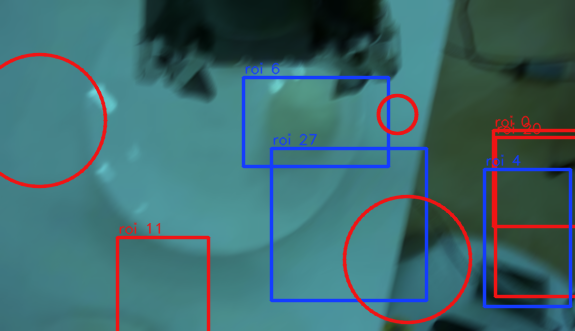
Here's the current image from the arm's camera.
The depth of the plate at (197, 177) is 33.4 cm.
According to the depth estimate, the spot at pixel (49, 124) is 36.6 cm from the camera.
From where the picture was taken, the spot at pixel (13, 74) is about 37.8 cm away.
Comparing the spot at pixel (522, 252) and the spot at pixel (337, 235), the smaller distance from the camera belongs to the spot at pixel (337, 235).
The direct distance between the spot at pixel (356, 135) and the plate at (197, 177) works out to 18.0 cm.
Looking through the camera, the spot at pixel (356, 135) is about 31.0 cm away.
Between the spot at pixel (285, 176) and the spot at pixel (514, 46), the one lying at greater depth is the spot at pixel (514, 46).
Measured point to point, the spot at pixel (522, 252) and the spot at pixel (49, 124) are 128.3 cm apart.
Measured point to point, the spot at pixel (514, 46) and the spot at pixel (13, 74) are 136.5 cm apart.
